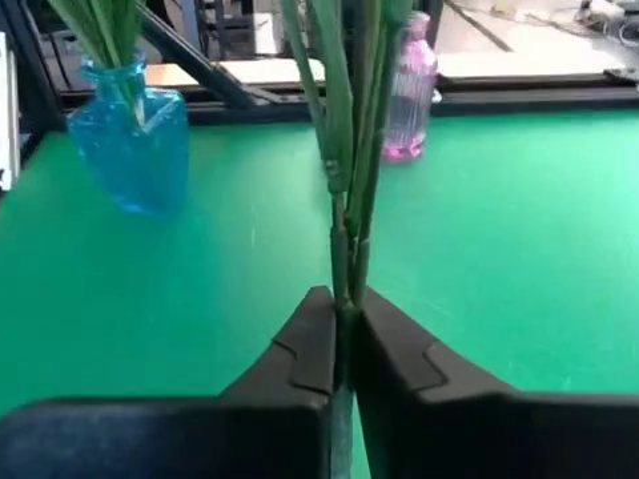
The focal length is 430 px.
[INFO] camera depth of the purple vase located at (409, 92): 38.2 cm
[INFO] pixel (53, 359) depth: 25.9 cm
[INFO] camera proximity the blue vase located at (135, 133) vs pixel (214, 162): The blue vase located at (135, 133)
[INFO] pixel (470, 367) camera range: 6.7 cm
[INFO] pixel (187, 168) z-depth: 36.1 cm
